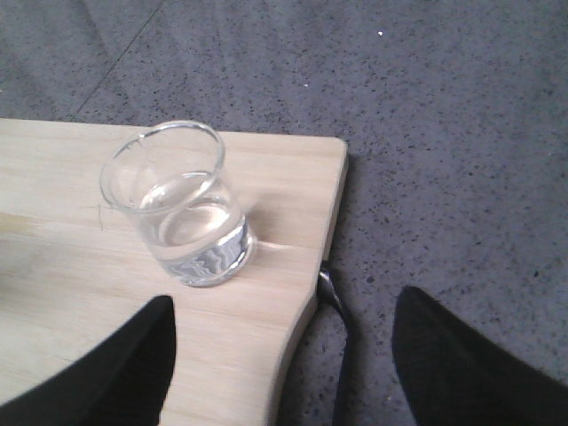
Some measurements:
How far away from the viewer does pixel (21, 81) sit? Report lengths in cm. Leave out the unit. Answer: 38.5
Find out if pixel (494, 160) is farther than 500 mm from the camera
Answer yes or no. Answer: No.
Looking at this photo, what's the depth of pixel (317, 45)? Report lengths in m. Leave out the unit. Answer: 0.351
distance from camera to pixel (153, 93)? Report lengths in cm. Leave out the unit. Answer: 34.1
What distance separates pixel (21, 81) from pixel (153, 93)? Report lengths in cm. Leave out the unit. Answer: 13.7
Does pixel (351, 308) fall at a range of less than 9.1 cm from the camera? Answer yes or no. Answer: No.
